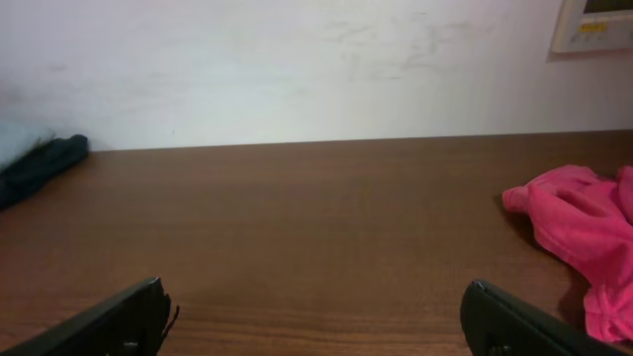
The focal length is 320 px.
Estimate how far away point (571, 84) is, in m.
0.543
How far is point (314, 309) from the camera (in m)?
0.290
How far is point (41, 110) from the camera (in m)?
0.644
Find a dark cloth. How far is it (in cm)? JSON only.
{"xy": [25, 177], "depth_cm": 52.9}
